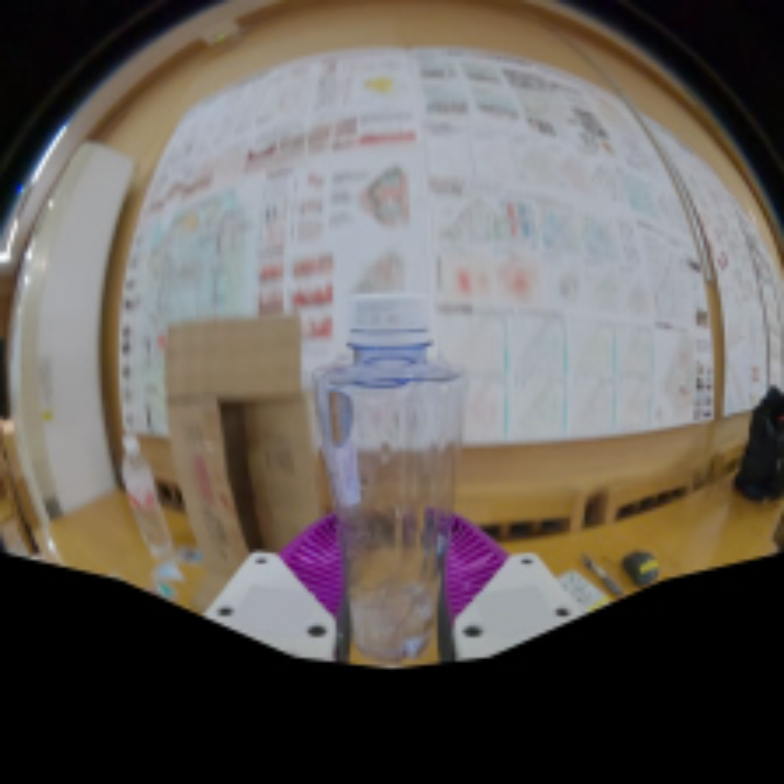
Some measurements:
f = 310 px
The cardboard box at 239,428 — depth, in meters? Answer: about 0.415 m
